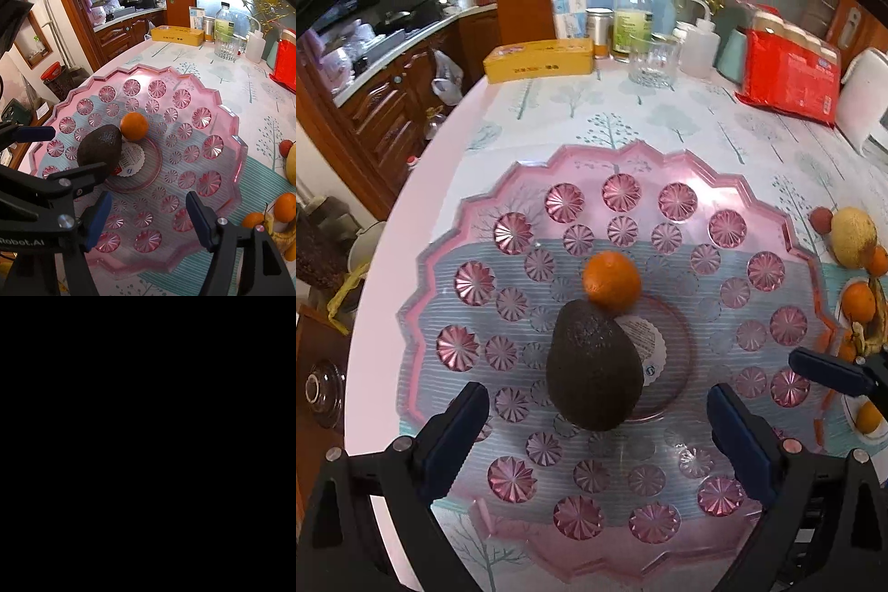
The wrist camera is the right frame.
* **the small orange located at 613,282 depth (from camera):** 18 centimetres
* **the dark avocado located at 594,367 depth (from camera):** 14 centimetres
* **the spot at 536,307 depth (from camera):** 19 centimetres
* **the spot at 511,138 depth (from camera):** 29 centimetres
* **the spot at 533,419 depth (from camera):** 16 centimetres
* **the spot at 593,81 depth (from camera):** 35 centimetres
